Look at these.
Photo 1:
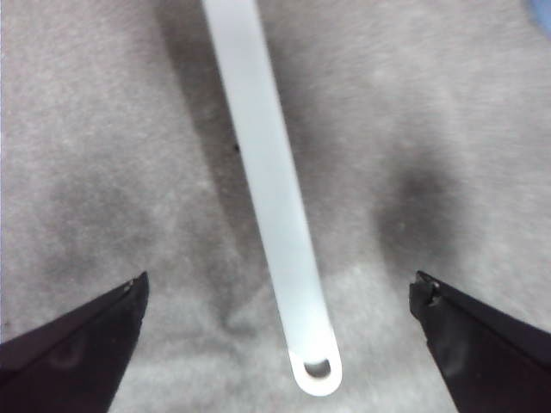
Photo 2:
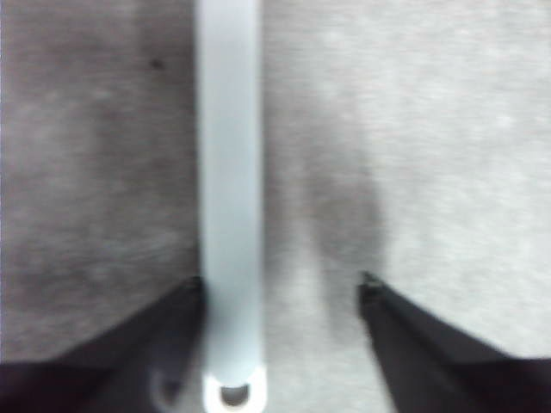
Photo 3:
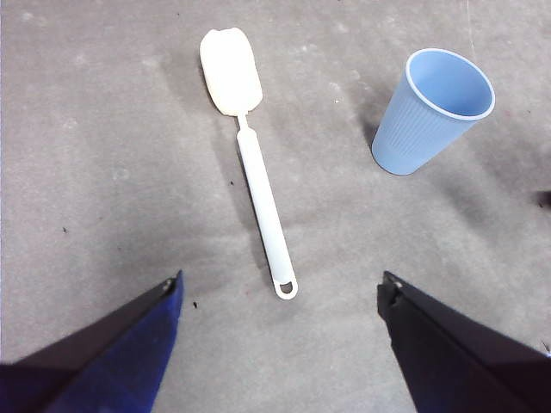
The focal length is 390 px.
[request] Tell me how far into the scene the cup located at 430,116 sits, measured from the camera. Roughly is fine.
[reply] Looks like 32 centimeters.
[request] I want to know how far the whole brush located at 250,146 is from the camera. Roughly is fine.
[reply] About 37 centimeters.
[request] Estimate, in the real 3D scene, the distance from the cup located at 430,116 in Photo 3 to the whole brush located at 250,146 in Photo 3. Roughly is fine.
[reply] Estimated: 16 centimeters.
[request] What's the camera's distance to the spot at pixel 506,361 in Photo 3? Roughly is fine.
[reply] Roughly 8 centimeters.
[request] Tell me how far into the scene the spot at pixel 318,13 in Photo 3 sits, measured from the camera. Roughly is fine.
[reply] About 53 centimeters.
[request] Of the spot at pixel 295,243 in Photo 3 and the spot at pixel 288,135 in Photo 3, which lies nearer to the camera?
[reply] I'd say the spot at pixel 295,243 in Photo 3.
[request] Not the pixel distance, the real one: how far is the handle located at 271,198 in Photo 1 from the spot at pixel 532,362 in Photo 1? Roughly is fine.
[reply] They're about 9 centimeters apart.
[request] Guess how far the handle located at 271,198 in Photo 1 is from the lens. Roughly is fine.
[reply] Approximately 15 centimeters.
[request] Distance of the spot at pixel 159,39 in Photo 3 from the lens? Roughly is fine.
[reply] About 45 centimeters.
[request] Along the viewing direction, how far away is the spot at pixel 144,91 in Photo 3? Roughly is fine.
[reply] 41 centimeters from the camera.
